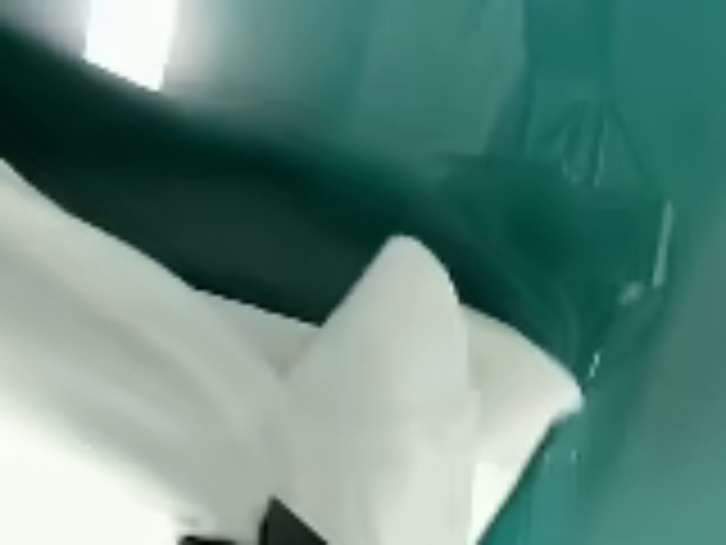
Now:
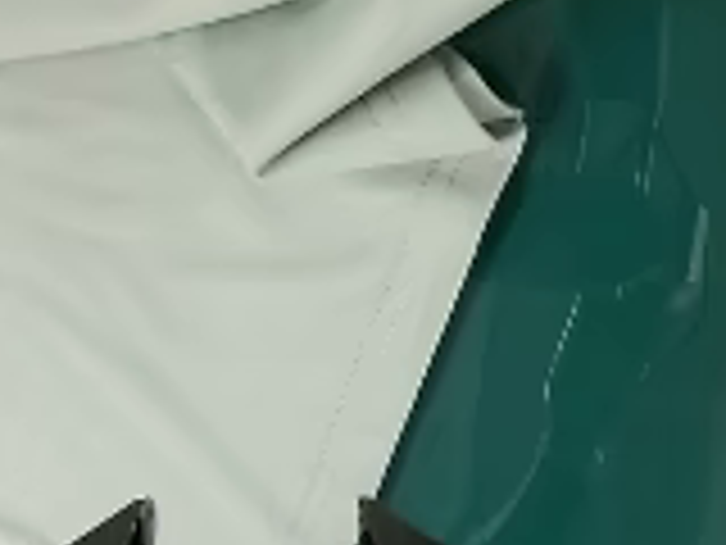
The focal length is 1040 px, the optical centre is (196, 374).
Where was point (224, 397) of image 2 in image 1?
out of view
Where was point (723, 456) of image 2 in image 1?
out of view
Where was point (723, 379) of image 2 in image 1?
out of view
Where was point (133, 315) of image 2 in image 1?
out of view
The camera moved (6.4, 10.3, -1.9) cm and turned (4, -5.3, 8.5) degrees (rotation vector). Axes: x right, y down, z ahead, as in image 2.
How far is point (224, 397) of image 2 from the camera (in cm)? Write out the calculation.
In image 1: out of view, so can't triangulate
Estimated depth ≈ 34.6 cm
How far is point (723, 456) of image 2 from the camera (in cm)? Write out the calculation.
In image 1: out of view, so can't triangulate
Estimated depth ≈ 30.6 cm
